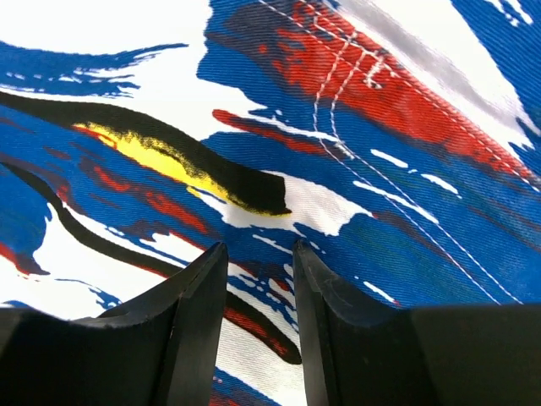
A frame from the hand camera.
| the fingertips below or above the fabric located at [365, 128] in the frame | below |
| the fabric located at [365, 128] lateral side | right |
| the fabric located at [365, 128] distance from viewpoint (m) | 0.109 |
